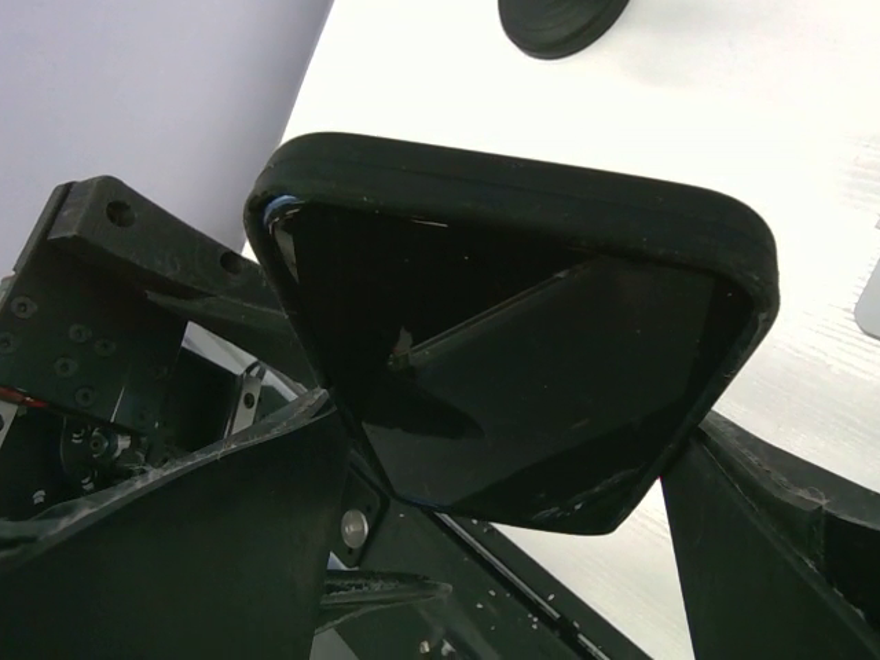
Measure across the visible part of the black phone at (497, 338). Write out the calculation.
Actual size ≈ 7.2 cm
Opposite edges: (285, 305), (734, 376)
Size in the image = √((734 - 285)² + (376 - 305)²) = 455 px
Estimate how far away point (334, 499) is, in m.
0.127
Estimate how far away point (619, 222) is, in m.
0.072
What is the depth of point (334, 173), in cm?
7.4
